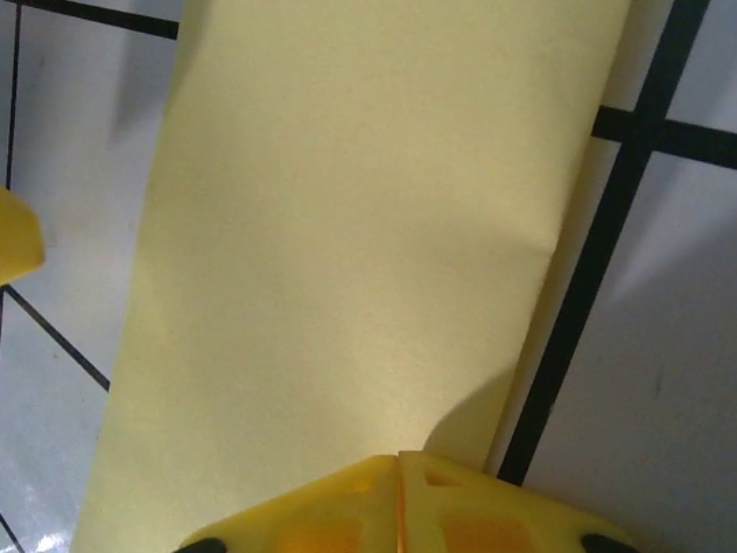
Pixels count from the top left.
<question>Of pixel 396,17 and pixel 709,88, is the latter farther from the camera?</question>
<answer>nope</answer>
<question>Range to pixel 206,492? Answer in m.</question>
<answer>0.131</answer>
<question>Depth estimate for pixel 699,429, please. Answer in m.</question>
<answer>0.065</answer>
